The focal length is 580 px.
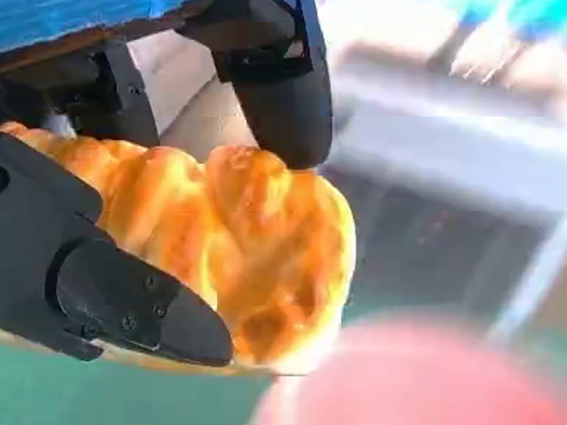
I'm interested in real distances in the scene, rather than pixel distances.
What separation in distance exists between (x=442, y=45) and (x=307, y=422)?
0.940 meters

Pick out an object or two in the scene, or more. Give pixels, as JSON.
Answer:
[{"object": "bread", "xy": [253, 254]}]

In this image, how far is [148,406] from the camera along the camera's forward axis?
35.0 cm

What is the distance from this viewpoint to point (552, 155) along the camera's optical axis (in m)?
0.989

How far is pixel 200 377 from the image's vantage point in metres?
0.383

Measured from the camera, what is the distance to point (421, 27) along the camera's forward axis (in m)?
1.062

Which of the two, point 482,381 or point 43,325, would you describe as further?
point 482,381

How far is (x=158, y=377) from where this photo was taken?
372 mm

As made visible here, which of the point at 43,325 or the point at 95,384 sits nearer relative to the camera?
the point at 43,325

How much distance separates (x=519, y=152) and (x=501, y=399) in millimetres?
743

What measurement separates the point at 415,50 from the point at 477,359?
33.05 inches

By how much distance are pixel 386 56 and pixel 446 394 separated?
0.831 meters

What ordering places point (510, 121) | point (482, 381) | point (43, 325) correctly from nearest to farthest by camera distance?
point (43, 325)
point (482, 381)
point (510, 121)

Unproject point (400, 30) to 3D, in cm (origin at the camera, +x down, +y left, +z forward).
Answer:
(-33.5, -21.4, 106.5)

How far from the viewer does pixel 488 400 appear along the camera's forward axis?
1.089 feet

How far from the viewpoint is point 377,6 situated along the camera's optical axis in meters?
1.062

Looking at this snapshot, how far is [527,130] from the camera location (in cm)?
98.5

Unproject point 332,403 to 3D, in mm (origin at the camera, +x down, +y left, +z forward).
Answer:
(96, -24, 305)
